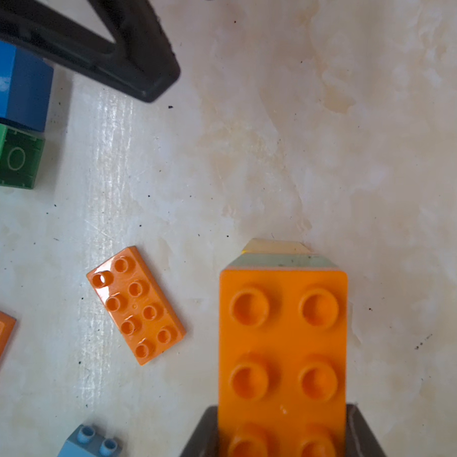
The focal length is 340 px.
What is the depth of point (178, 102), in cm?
21.8
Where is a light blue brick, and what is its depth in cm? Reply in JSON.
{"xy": [88, 455], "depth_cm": 20.8}
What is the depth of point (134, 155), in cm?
21.9
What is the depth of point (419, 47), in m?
0.222
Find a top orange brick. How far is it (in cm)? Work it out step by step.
Position in the image: (122, 281)
Endpoints: (109, 259), (165, 350)
Span in the image = sqrt((165 - 109)^2 + (350 - 259)^2) = 107 px
True span: about 6.3 cm
Depth = focal length * true span / span in the image = 340 * 6.3 / 107 = 20.0 cm
